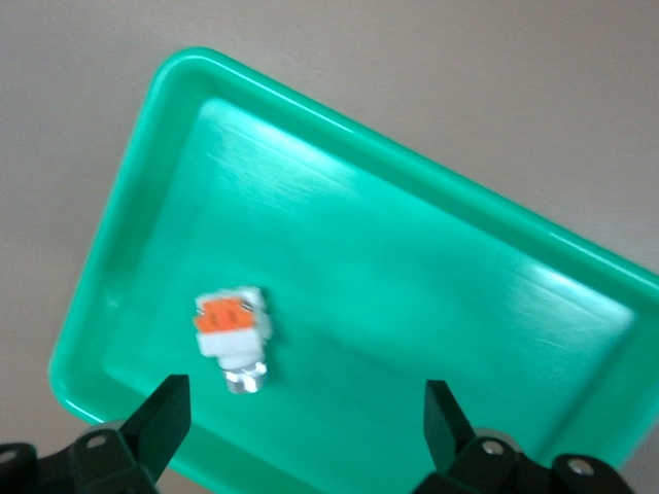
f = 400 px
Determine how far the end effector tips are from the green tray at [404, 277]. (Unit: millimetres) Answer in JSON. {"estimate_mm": 109}
